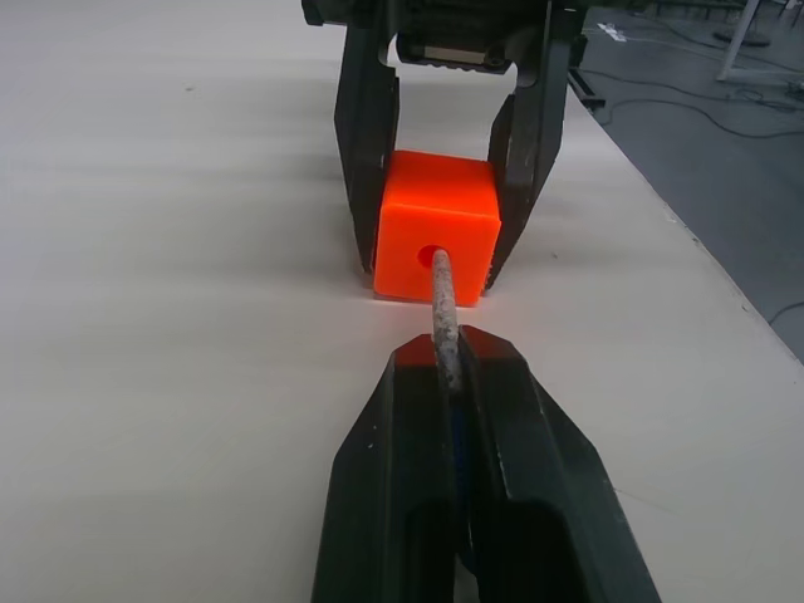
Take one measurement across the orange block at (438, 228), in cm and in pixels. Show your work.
True size: about 2.8 cm
Edges: (379, 221), (496, 236)
Size in the image = sqrt((496 - 379)^2 + (236 - 221)^2) = 118 px
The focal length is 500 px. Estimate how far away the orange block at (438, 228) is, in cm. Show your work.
Depth = focal length * true size / size in the image = 500 * 2.8 / 118 = 11.9 cm
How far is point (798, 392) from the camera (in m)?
0.113
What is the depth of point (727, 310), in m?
0.135
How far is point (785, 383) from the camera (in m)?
0.115
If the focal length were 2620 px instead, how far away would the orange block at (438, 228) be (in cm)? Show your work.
Depth = focal length * true size / size in the image = 2620 * 2.8 / 118 = 62.2 cm
